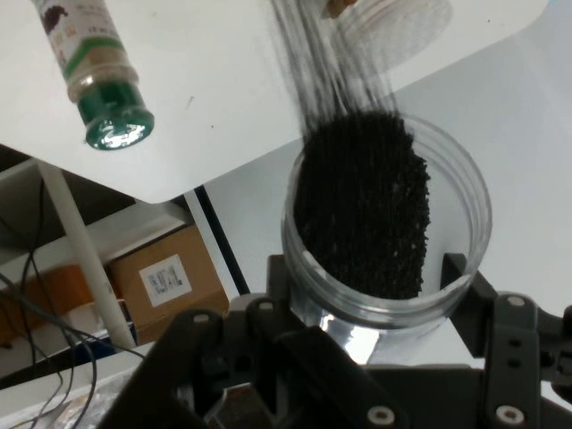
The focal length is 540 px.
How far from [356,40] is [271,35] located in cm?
21.2

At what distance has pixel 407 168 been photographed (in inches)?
7.39

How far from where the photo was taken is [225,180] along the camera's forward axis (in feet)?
3.531

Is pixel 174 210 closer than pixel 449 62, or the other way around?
pixel 449 62

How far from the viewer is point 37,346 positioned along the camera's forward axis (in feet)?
3.761

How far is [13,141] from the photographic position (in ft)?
1.466

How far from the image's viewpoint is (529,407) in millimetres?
96

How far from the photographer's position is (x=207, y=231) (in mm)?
1101

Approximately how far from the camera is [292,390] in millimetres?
117

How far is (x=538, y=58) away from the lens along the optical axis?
96.8 cm

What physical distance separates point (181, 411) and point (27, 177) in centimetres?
125.3

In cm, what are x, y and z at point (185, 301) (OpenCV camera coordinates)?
(-23.1, 20.1, 123.5)

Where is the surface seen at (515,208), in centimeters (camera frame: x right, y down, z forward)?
(40.0, -0.9, 95.4)

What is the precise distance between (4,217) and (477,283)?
54.16 inches

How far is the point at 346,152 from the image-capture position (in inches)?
7.35

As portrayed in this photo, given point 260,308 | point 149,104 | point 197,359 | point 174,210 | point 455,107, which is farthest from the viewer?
point 174,210

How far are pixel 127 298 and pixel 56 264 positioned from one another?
187 mm

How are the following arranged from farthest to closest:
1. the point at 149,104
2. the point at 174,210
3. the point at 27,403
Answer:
the point at 174,210 > the point at 27,403 > the point at 149,104

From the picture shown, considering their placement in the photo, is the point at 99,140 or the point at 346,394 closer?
the point at 346,394

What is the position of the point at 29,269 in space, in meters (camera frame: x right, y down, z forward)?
(-0.538, 0.116, 1.138)

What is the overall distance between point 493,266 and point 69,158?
2.395 ft

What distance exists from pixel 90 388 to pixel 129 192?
1.105ft

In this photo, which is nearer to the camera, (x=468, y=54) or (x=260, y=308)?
(x=260, y=308)
